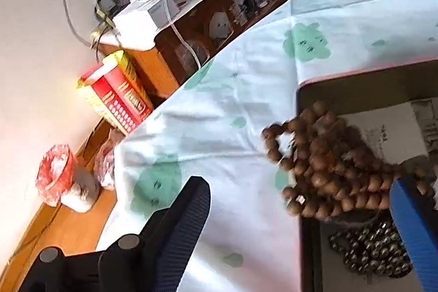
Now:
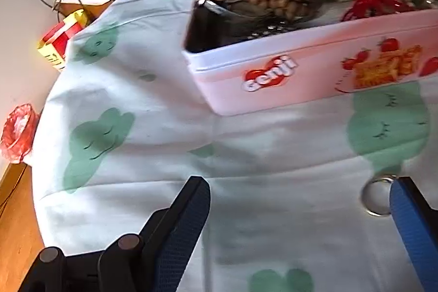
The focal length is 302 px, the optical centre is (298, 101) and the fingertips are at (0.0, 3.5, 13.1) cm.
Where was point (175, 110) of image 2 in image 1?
out of view
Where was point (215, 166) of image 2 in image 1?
out of view
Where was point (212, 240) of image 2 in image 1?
out of view
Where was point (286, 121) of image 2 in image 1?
out of view
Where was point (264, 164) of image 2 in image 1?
out of view
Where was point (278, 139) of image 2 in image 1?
out of view
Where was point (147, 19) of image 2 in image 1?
[216, 161]
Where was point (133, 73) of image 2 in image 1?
[214, 250]
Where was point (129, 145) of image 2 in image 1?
out of view
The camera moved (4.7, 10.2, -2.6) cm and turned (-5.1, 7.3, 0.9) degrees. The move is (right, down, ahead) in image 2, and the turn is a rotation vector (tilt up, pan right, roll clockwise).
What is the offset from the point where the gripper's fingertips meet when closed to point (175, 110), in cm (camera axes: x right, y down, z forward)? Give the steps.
Match in image 1: out of view, so can't triangulate
Depth by eye ≈ 17.3 cm
Right of the camera ≈ -7.5 cm
Down from the camera ≈ 0.6 cm
From the fingertips = (right, down, depth) − fingertips = (-7.5, 0.6, 17.3) − (0.0, 3.5, 13.1) = (-7.5, -2.9, 4.2) cm
Between the fingers? no
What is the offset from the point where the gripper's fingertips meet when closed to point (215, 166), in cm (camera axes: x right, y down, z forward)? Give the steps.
Match in image 1: out of view, so can't triangulate
Depth by eye ≈ 14.5 cm
Right of the camera ≈ -4.1 cm
Down from the camera ≈ 3.3 cm
From the fingertips = (right, down, depth) − fingertips = (-4.1, 3.3, 14.5) − (0.0, 3.5, 13.1) = (-4.1, -0.2, 1.4) cm
Between the fingers? maybe
